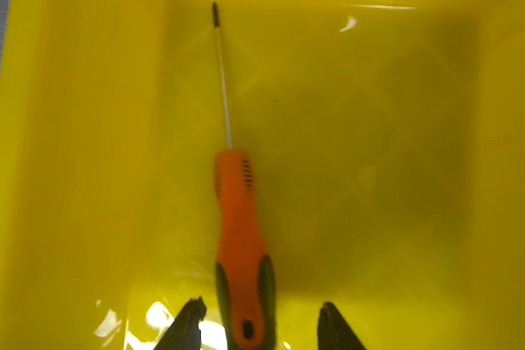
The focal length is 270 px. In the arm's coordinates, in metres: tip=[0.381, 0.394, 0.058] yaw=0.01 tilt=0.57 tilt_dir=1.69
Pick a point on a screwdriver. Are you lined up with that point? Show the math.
Screwdriver: at (242, 236)
Going straight down, the gripper lands at: (264, 293)
Error right in the picture ≈ -0.010 m
Error up in the picture ≈ 0.021 m
Picture right, in the arm's axes = (cos(yaw), sin(yaw)) = (cos(0.01), sin(0.01)) = (1.000, 0.010)
Picture up, in the arm's axes = (-sin(yaw), cos(yaw)) = (-0.010, 1.000)
Move = error right * picture right + error up * picture up = -0.010 * (1.000, 0.010) + 0.021 * (-0.010, 1.000) = (-0.010, 0.021) m
Goal = tip + move = (0.381, 0.394) + (-0.010, 0.021) = (0.371, 0.415) m
Distance to move = sqrt((-0.010)^2 + 0.021^2) = 0.023 m
Lined up (within 0.02 m)? 0.023 >= 0.02, so no
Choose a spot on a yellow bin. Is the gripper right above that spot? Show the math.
Yellow bin: at (78, 126)
Going straight down, the gripper lands at: (264, 293)
Error right in the picture ≈ -0.056 m
Error up in the picture ≈ 0.059 m
Picture right, in the arm's axes = (cos(yaw), sin(yaw)) = (cos(0.01), sin(0.01)) = (1.000, 0.010)
Picture up, in the arm's axes = (-sin(yaw), cos(yaw)) = (-0.010, 1.000)
Move = error right * picture right + error up * picture up = -0.056 * (1.000, 0.010) + 0.059 * (-0.010, 1.000) = (-0.057, 0.058) m
Goal = tip + move = (0.381, 0.394) + (-0.057, 0.058) = (0.324, 0.452) m
Distance to move = sqrt((-0.057)^2 + 0.058^2) = 0.081 m
Lined up (within 0.02 m)? 0.081 >= 0.02, so no
